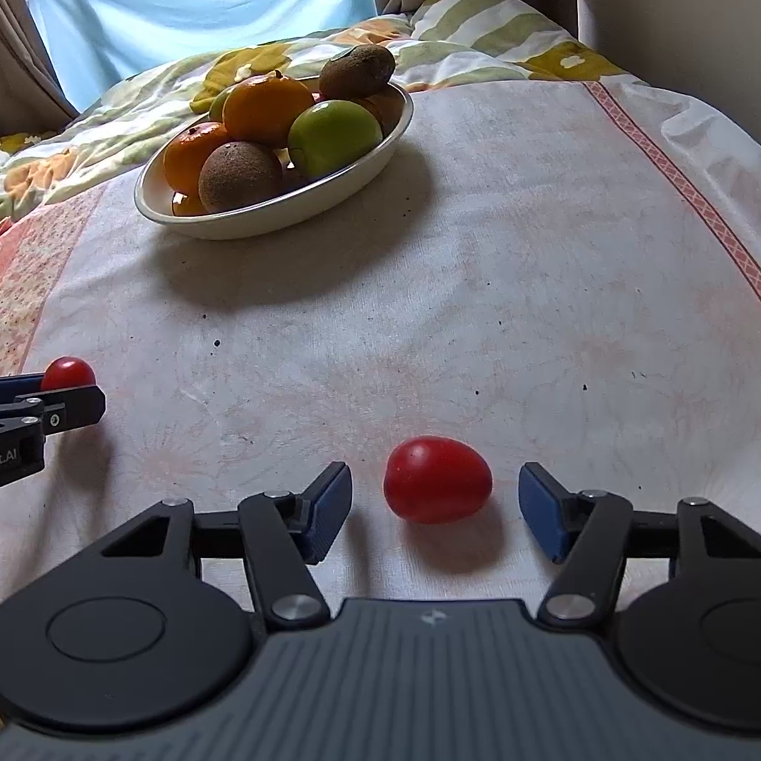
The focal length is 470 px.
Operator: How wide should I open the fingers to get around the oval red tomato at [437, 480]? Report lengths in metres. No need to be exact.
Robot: About 0.04 metres across.
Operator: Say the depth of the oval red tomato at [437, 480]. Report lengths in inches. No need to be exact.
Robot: 6 inches from the camera.
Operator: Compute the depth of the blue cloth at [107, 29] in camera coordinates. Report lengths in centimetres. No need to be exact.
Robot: Roughly 98 centimetres.
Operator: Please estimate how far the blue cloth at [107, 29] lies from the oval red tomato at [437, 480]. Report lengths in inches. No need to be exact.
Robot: Somewhere around 71 inches.
